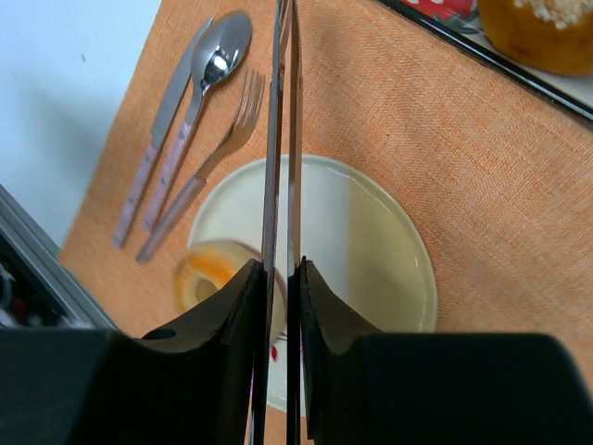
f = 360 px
Determine the axial distance between the fingertips and the white plate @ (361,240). Answer in meters. 0.076 m.
How far does the hand need to go straight ahead to be even with the cutlery @ (223,45) in meters? 0.208 m.
Quick one: lateral offset from the jaws to the white plate in meters? Right 0.052 m.
Would lining up on the cutlery @ (223,45) mean heading right? Return a boolean. False
